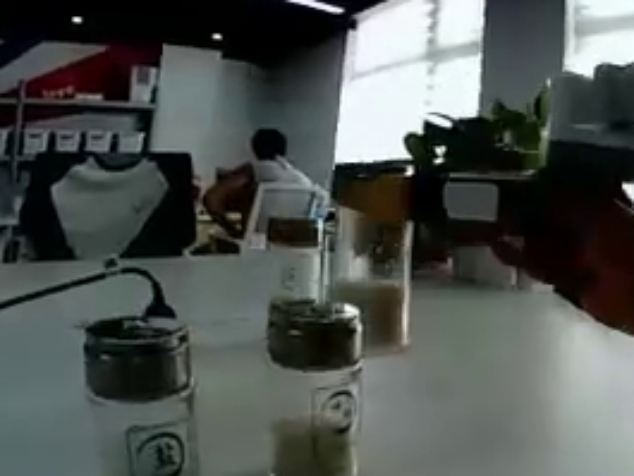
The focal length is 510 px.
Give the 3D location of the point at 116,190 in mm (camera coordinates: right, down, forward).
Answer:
(-505, -124, 1184)

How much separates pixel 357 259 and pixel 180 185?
0.98 metres

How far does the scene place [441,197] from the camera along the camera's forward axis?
0.27m

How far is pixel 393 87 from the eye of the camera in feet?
12.68

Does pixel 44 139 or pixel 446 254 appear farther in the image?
pixel 44 139

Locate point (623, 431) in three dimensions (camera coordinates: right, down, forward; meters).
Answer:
(0.200, 0.129, 0.272)

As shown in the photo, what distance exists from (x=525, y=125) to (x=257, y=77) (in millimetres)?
5033

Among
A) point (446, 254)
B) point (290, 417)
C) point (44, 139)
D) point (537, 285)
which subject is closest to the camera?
point (290, 417)

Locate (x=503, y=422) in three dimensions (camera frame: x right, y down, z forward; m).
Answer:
(0.122, 0.124, 0.304)

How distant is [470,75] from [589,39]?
0.94 m

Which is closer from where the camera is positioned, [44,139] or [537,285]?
[537,285]

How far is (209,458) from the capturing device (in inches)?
9.94

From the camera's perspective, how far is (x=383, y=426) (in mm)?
301

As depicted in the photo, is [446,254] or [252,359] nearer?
[252,359]

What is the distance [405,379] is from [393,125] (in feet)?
11.92

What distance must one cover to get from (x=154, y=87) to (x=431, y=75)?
2887 mm

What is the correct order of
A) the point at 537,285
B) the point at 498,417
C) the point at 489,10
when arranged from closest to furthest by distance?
the point at 498,417 < the point at 537,285 < the point at 489,10

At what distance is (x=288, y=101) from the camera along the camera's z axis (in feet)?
17.42

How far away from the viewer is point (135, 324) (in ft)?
0.63

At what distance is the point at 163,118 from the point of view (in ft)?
16.24

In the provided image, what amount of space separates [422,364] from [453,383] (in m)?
0.05

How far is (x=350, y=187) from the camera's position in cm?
29.1

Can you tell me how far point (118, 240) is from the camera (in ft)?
3.75
